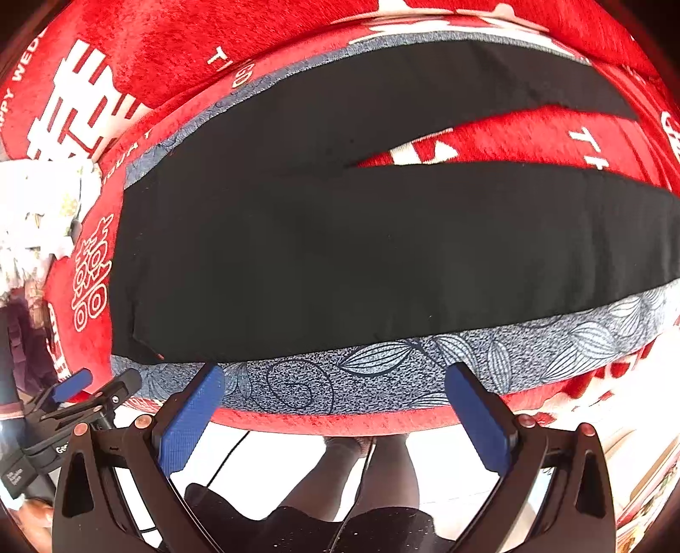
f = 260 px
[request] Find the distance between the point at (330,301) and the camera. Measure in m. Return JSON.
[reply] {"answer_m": 0.185}
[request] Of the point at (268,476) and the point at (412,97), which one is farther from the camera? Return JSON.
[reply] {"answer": "point at (268,476)"}
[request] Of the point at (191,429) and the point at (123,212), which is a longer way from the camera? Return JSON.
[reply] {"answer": "point at (123,212)"}
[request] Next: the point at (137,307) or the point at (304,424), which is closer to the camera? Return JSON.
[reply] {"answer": "point at (304,424)"}
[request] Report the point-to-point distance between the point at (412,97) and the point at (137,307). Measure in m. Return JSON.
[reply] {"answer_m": 0.380}
